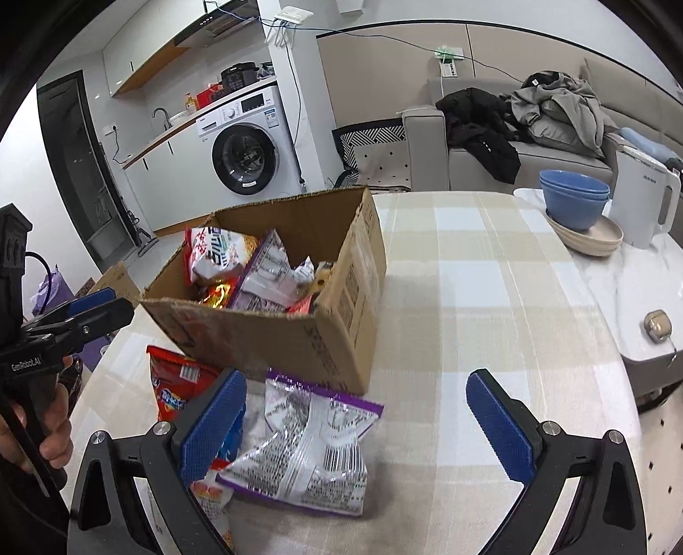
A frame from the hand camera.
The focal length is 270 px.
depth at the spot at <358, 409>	173 mm
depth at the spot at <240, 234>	278 mm
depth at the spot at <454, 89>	1441 mm
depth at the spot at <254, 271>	213 mm
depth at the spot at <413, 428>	167 mm
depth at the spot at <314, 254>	312 mm
